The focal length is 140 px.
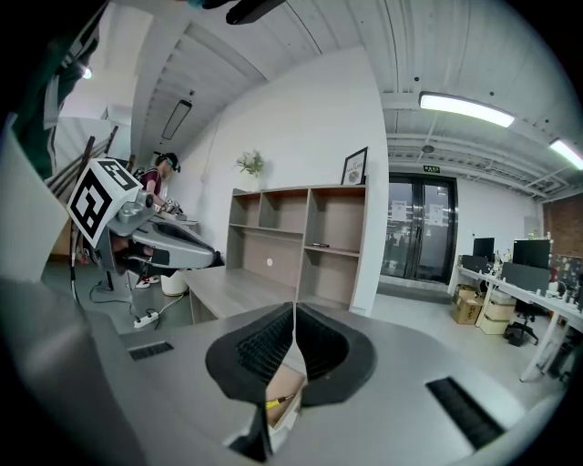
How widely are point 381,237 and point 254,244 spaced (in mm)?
820

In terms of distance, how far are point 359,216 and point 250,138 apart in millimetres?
1191

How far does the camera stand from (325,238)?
71.6 centimetres

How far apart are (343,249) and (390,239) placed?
9.294ft

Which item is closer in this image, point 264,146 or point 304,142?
point 304,142

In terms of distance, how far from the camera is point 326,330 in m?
0.07

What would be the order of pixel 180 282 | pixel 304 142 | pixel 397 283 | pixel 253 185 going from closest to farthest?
pixel 304 142
pixel 253 185
pixel 180 282
pixel 397 283

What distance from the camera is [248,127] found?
1149mm

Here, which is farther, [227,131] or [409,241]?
[409,241]

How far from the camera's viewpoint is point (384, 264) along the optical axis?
108.32 inches

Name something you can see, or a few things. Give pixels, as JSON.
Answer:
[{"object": "screwdriver", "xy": [281, 400]}, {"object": "drawer", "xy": [290, 383]}]

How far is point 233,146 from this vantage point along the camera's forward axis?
1.25 m

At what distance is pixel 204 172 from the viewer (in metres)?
1.58

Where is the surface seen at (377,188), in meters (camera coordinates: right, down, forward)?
(0.404, -0.215, 0.594)

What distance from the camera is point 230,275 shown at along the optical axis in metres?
0.86

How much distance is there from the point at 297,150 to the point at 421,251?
3279mm

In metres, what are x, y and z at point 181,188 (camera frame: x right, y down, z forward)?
(-2.181, -0.852, 2.150)

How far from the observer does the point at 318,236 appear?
732mm
